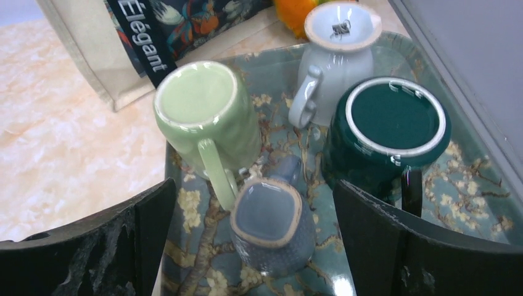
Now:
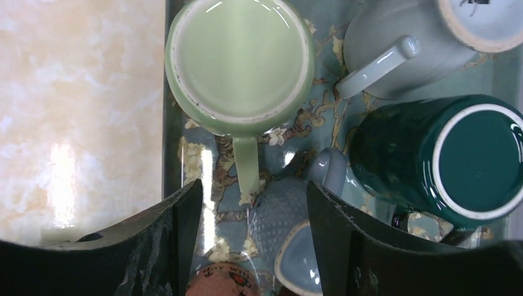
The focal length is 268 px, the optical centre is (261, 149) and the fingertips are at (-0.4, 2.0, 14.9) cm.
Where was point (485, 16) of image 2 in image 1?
[349, 39]
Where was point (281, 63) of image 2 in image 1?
[221, 91]
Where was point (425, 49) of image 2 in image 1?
[326, 68]
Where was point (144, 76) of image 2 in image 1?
[155, 155]
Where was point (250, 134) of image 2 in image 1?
[206, 135]
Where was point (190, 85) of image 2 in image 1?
[165, 114]
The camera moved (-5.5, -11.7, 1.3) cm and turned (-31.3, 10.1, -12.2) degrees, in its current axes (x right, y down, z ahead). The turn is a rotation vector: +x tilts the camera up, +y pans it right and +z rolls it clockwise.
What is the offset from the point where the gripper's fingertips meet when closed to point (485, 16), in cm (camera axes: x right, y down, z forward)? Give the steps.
Match in image 1: (349, 39)
Lens distortion: small
With the camera's turn undone = (349, 39) rotated by (31.3, -10.1, 12.2) degrees = (377, -161)
Shift in y = -161 - 16 = -177 px
Pixels from centre = -161 - 149 = -310 px
Depth = (focal length · move down - pixels from centre · move ahead) / shift = (268 · (-11.7) - (-310) · 1.3) / (-177) = (-3135.6 - (-403)) / (-177) = -2732.6 / (-177) = 15.4 cm
Right of the camera ≈ 13.0 cm
Down from the camera ≈ -7.7 cm
From the fingertips = (right, down, depth) - fingertips = (13.0, -7.7, 15.4) - (-0.4, 2.0, 14.9) = (13.4, -9.7, 0.5) cm
Between the fingers? no
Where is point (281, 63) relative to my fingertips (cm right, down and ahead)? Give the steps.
Match in image 1: (221, 91)
Lens distortion: small
With the camera's turn undone = (221, 91) rotated by (31.3, -10.1, 12.2) degrees = (185, -132)
Shift in y = -132 - 63 = -195 px
Pixels from centre = -132 - 149 = -281 px
Depth = (focal length · move down - pixels from centre · move ahead) / shift = (268 · (-11.7) - (-281) · 1.3) / (-195) = (-3135.6 - (-365.3)) / (-195) = -2770.3 / (-195) = 14.2 cm
Right of the camera = (x - centre x) · depth / focal length = (281 - 261) · 14.2 / 268 = 1.1 cm
Down from the camera = (y - centre y) · depth / focal length = (63 - 149) · 14.2 / 268 = -4.6 cm
From the fingertips = (right, down, depth) - fingertips = (1.1, -4.6, 14.2) - (-0.4, 2.0, 14.9) = (1.5, -6.6, -0.7) cm
Between the fingers? no
